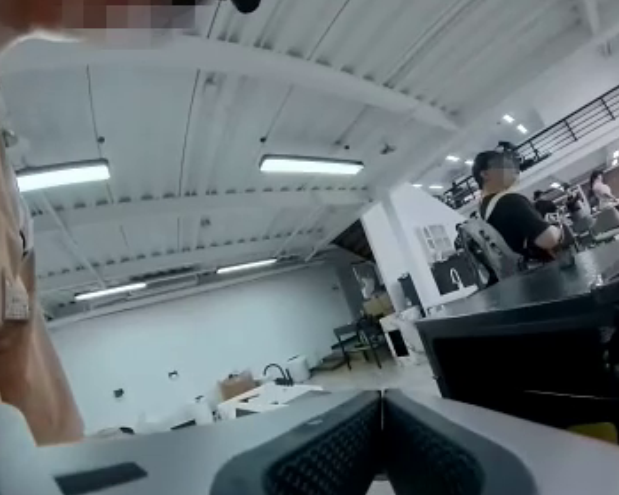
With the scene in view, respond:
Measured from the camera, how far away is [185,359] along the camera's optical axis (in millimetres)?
4823

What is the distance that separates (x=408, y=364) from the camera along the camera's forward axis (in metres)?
3.611

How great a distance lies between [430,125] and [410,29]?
61.36 inches

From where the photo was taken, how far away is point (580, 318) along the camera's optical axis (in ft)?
0.513

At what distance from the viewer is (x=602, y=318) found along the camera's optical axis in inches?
5.27

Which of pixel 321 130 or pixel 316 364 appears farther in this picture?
pixel 316 364

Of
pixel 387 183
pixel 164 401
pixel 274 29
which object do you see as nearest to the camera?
pixel 274 29

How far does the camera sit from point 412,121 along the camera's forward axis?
2.867 meters

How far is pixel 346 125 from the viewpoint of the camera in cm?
273.3

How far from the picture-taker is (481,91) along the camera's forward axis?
2.460 m

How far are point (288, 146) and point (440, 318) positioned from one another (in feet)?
9.154

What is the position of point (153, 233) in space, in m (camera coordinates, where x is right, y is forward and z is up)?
(-2.189, 3.727, 0.205)

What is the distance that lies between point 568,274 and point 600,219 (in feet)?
11.885

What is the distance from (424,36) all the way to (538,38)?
1340 millimetres

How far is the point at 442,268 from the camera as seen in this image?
134.53 inches

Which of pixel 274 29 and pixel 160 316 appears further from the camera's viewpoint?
pixel 160 316

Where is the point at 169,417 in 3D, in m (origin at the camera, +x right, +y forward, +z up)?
(-2.686, 4.356, -2.969)

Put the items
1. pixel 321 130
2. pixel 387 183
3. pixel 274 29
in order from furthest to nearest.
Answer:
1. pixel 387 183
2. pixel 321 130
3. pixel 274 29

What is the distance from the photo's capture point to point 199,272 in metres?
5.002

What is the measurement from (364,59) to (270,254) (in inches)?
149.58

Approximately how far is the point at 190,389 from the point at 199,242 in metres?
2.727

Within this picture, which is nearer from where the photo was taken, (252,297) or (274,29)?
(274,29)

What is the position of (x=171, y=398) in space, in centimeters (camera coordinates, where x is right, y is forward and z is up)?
(-268.8, 458.5, -269.6)
